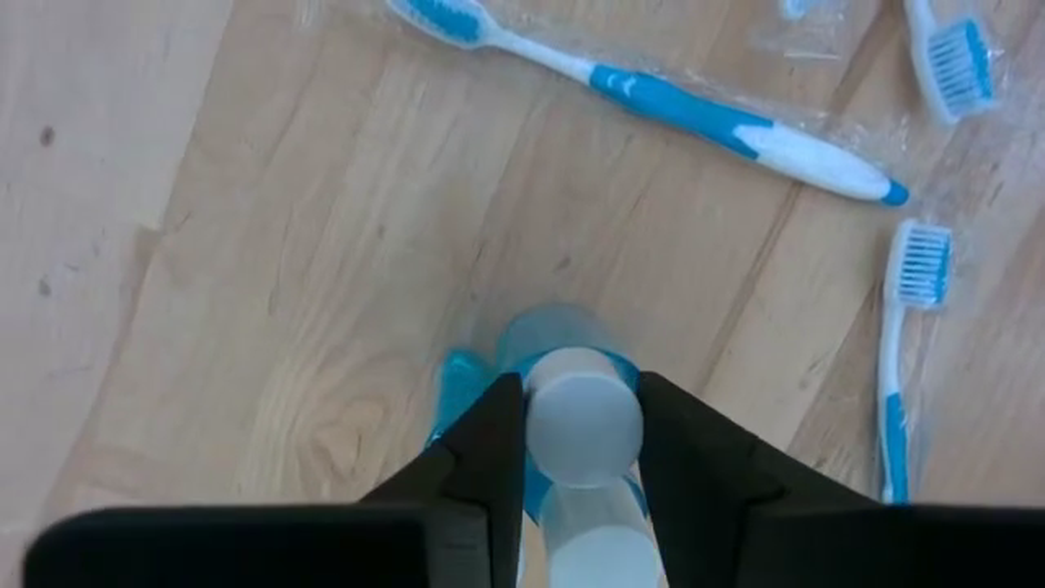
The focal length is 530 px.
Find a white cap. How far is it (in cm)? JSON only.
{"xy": [585, 410], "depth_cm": 9.3}
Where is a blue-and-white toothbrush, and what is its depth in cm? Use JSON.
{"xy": [949, 48], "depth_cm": 16.5}
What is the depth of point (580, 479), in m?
0.095
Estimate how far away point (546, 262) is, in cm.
17.7
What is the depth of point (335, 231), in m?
0.169
